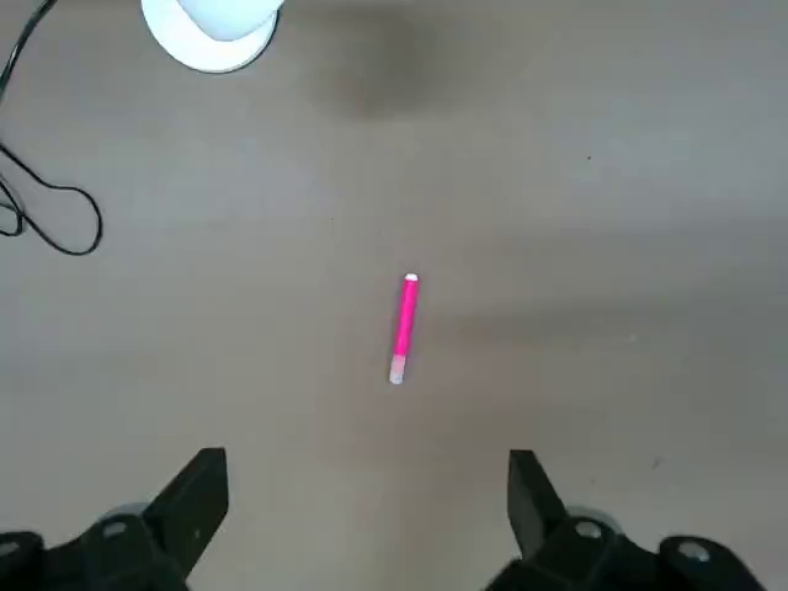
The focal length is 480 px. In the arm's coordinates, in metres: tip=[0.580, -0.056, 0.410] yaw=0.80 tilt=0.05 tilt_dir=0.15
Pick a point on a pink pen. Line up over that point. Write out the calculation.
Pink pen: pixel (409, 301)
Spot straight below the gripper: (381, 290)
Offset right in the image ≈ 0.033 m
Offset up in the image ≈ -0.011 m
Image right, in the arm's axes = (cos(yaw), sin(yaw)) = (cos(0.80), sin(0.80)) = (0.697, 0.717)
Image up, in the arm's axes = (-sin(yaw), cos(yaw)) = (-0.717, 0.697)
Move = offset right × image right + offset up × image up = 0.033 × (0.697, 0.717) + (-0.011) × (-0.717, 0.697) = (0.031, 0.016) m
Goal = tip + move = (0.580, -0.056) + (0.031, 0.016) = (0.611, -0.040) m
Length of the move = √(0.031² + 0.016²) = 0.035 m
Lined up before the move (within 0.02 m)? 0.035 ≥ 0.02, so no
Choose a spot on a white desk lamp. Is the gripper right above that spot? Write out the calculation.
White desk lamp: pixel (212, 36)
Spot straight below the gripper: (381, 290)
Offset right in the image ≈ -0.096 m
Offset up in the image ≈ 0.187 m
Image right, in the arm's axes = (cos(yaw), sin(yaw)) = (cos(0.80), sin(0.80)) = (0.697, 0.717)
Image up, in the arm's axes = (-sin(yaw), cos(yaw)) = (-0.717, 0.697)
Move = offset right × image right + offset up × image up = -0.096 × (0.697, 0.717) + 0.187 × (-0.717, 0.697) = (-0.201, 0.062) m
Goal = tip + move = (0.580, -0.056) + (-0.201, 0.062) = (0.379, 0.006) m
Length of the move = √((-0.201)² + 0.062²) = 0.210 m
Lined up (within 0.02 m)? 0.210 ≥ 0.02, so no
